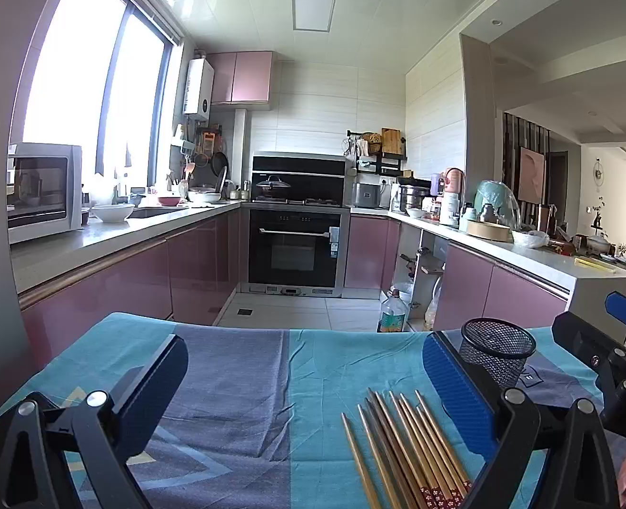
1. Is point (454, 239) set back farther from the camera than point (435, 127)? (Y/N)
N.
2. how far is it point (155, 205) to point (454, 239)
Roughly 1.7m.
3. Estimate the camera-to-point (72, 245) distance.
Roughly 0.5m.
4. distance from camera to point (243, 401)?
Roughly 0.3m.
